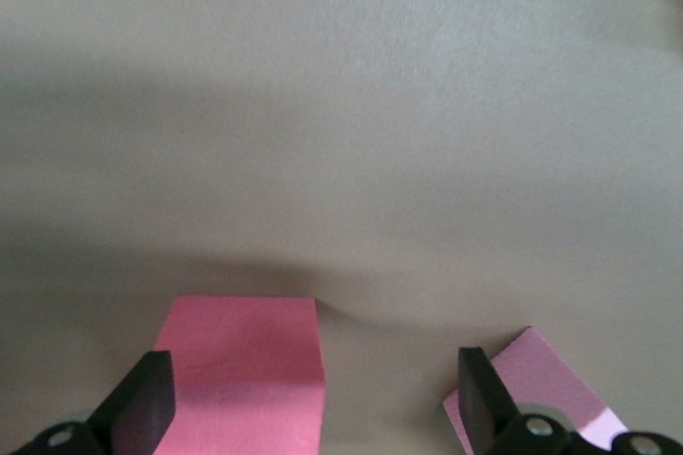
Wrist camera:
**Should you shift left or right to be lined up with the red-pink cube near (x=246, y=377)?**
Left

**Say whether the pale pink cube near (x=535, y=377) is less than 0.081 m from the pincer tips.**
No

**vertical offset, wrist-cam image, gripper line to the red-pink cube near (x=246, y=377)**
Down: 0.002 m

